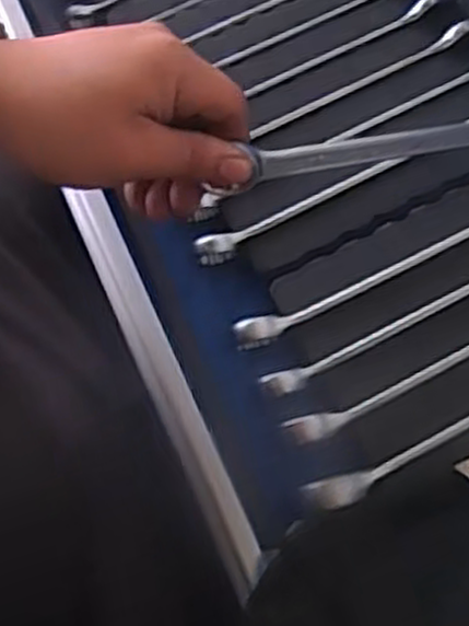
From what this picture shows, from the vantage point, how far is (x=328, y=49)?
0.49 metres

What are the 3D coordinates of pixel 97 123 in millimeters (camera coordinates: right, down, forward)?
(-57, -81, 351)

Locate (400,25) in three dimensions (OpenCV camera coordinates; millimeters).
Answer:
(102, -177, 483)

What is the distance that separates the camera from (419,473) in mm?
441

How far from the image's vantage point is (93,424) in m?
0.45

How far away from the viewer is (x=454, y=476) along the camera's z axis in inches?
17.19

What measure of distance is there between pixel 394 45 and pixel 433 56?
2.6cm

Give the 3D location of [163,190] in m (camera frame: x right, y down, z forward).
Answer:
(-0.035, -0.062, 0.417)

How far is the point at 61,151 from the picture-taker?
0.36 meters

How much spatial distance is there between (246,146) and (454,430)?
18.8 cm

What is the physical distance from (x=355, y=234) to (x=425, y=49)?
0.406 ft

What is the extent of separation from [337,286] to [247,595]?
0.530 ft

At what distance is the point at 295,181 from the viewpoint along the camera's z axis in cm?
47.6

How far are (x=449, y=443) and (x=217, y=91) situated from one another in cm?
22.1

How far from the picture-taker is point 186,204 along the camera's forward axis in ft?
1.37

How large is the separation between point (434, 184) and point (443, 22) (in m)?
0.10

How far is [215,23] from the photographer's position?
505mm

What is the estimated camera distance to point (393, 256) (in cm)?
46.9
